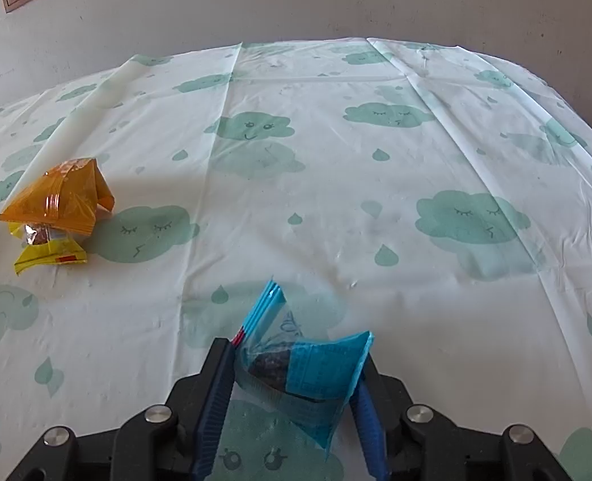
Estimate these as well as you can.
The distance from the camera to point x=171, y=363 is 127 mm.
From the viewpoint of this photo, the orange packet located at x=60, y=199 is 156 mm away.
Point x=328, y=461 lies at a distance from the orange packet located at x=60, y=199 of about 178 mm.
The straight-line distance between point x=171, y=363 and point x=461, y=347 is 117 mm.
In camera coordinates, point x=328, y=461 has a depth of 100 mm.
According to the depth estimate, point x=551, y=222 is 172 mm from the camera.
